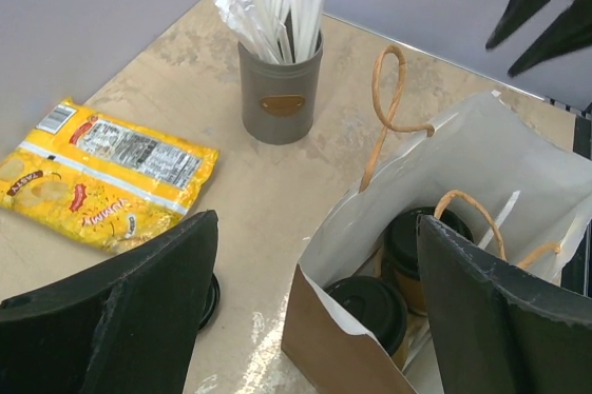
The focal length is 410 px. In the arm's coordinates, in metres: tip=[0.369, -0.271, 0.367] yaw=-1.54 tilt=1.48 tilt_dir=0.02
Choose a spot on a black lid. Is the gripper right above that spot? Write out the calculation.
Black lid: at (369, 299)
Where the gripper would land: (296, 379)
Offset right in the picture: about 0.060 m
Offset up in the picture: about 0.047 m
Picture right, in the arm's axes = (cos(yaw), sin(yaw)) = (cos(-1.54), sin(-1.54)) = (0.031, -1.000)
Picture up, in the arm's axes = (-sin(yaw), cos(yaw)) = (1.000, 0.031)
Move = offset right * picture right + offset up * picture up = 0.060 * (0.031, -1.000) + 0.047 * (1.000, 0.031) = (0.049, -0.059) m
New position = tip + move = (0.369, -0.271) + (0.049, -0.059) = (0.418, -0.330) m
Length of the move = sqrt(0.049^2 + (-0.059)^2) = 0.077 m
Lined up (within 0.02 m)? 0.077 >= 0.02, so no
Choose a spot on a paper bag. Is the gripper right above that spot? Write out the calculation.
Paper bag: at (540, 190)
Where the gripper would land: (296, 379)
Offset right in the picture: about 0.187 m
Offset up in the picture: about 0.106 m
Picture right, in the arm's axes = (cos(yaw), sin(yaw)) = (cos(-1.54), sin(-1.54)) = (0.031, -1.000)
Picture up, in the arm's axes = (-sin(yaw), cos(yaw)) = (1.000, 0.031)
Move = offset right * picture right + offset up * picture up = 0.187 * (0.031, -1.000) + 0.106 * (1.000, 0.031) = (0.112, -0.184) m
New position = tip + move = (0.369, -0.271) + (0.112, -0.184) = (0.481, -0.455) m
Length of the move = sqrt(0.112^2 + (-0.184)^2) = 0.215 m
Lined up (within 0.02 m)? 0.215 >= 0.02, so no
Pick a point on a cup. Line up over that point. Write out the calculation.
Cup: at (279, 92)
Where the gripper would land: (296, 379)
Offset right in the picture: about -0.039 m
Offset up in the picture: about 0.297 m
Picture right, in the arm's axes = (cos(yaw), sin(yaw)) = (cos(-1.54), sin(-1.54)) = (0.031, -1.000)
Picture up, in the arm's axes = (-sin(yaw), cos(yaw)) = (1.000, 0.031)
Move = offset right * picture right + offset up * picture up = -0.039 * (0.031, -1.000) + 0.297 * (1.000, 0.031) = (0.296, 0.048) m
New position = tip + move = (0.369, -0.271) + (0.296, 0.048) = (0.665, -0.223) m
Length of the move = sqrt(0.296^2 + 0.048^2) = 0.300 m
Lined up already (within 0.02 m)? 0.300 >= 0.02, so no
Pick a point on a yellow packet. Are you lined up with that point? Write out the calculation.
Yellow packet: at (110, 181)
Where the gripper would land: (296, 379)
Offset right in the picture: about -0.237 m
Offset up in the picture: about 0.204 m
Picture right, in the arm's axes = (cos(yaw), sin(yaw)) = (cos(-1.54), sin(-1.54)) = (0.031, -1.000)
Picture up, in the arm's axes = (-sin(yaw), cos(yaw)) = (1.000, 0.031)
Move = offset right * picture right + offset up * picture up = -0.237 * (0.031, -1.000) + 0.204 * (1.000, 0.031) = (0.197, 0.243) m
New position = tip + move = (0.369, -0.271) + (0.197, 0.243) = (0.566, -0.028) m
Length of the move = sqrt(0.197^2 + 0.243^2) = 0.313 m
Lined up (within 0.02 m)? 0.313 >= 0.02, so no
